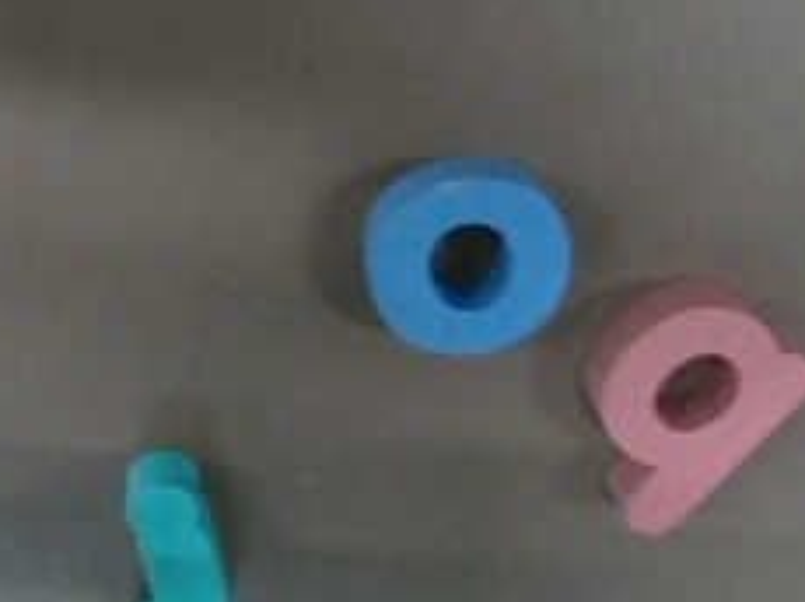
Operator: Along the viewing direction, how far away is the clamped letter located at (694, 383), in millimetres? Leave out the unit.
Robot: 180
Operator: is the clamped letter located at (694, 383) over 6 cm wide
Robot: no
